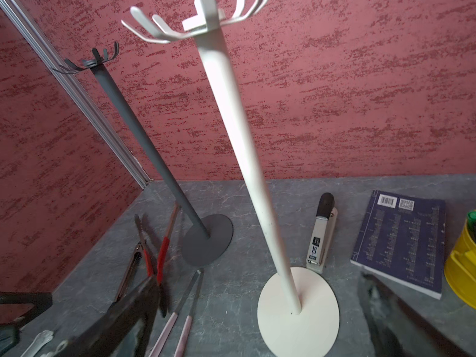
How far does the hand need to go straight ahead to be even with the book? A rough figure will do. Don't use digits. twenty-two centimetres
Check: the book lies to the left of the end effector? True or false? false
